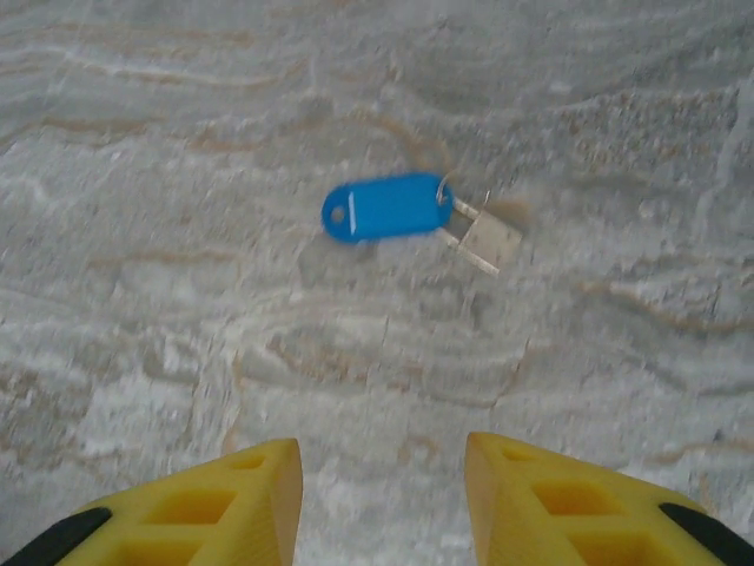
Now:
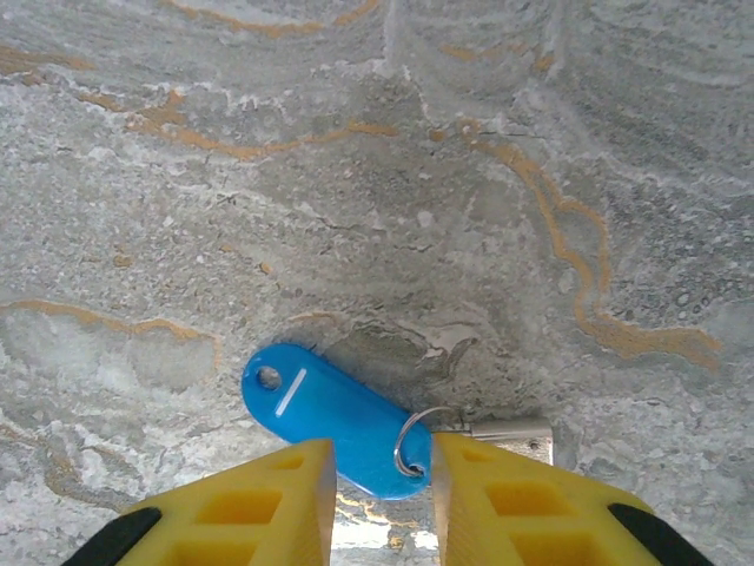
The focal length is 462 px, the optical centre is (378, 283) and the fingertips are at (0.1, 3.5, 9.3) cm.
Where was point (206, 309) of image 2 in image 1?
[233, 239]
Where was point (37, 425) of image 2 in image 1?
[139, 331]
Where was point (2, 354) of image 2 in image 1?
[120, 289]
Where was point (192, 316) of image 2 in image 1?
[225, 245]
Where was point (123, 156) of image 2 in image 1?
[184, 162]
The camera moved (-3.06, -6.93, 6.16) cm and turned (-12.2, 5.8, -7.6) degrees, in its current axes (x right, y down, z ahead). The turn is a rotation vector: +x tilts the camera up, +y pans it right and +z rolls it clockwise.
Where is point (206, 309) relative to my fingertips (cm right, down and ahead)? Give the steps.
Match in image 1: (233, 239)
Lens distortion: small
Corrected for the turn = (233, 239) rotated by (12.2, -5.8, 7.6) degrees = (186, 108)
Parallax in y = 108 - 309 = -201 px
Pixels from centre = 108 - 283 = -175 px
Depth = (focal length · move down - pixels from centre · move ahead) / parallax = (462 · (-6.93) - (-175) · 6.16) / (-201) = (-3201.66 - (-1078)) / (-201) = -2123.66 / (-201) = 10.6 cm
Right of the camera = (x - centre x) · depth / focal length = (206 - 378) · 10.6 / 462 = -3.9 cm
Down from the camera = (y - centre y) · depth / focal length = (309 - 283) · 10.6 / 462 = 0.6 cm
Offset = (right, down, depth) - fingertips = (-3.9, 0.6, 10.6) - (0.1, 3.5, 9.3) = (-4.0, -2.9, 1.3) cm
Between the fingers? no
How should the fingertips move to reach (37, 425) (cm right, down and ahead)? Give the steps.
Match in image 1: (139, 331)
Lens distortion: small
Corrected for the turn = (139, 331) rotated by (12.2, -5.8, 7.6) degrees = (76, 195)
Parallax in y = 195 - 425 = -230 px
Pixels from centre = 195 - 283 = -88 px
Depth = (focal length · move down - pixels from centre · move ahead) / parallax = (462 · (-6.93) - (-88) · 6.16) / (-230) = (-3201.66 - (-542.08)) / (-230) = -2659.58 / (-230) = 11.6 cm
Right of the camera = (x - centre x) · depth / focal length = (37 - 378) · 11.6 / 462 = -8.6 cm
Down from the camera = (y - centre y) · depth / focal length = (425 - 283) · 11.6 / 462 = 3.6 cm
Offset = (right, down, depth) - fingertips = (-8.6, 3.6, 11.6) - (0.1, 3.5, 9.3) = (-8.7, 0.1, 2.3) cm
Between the fingers? no
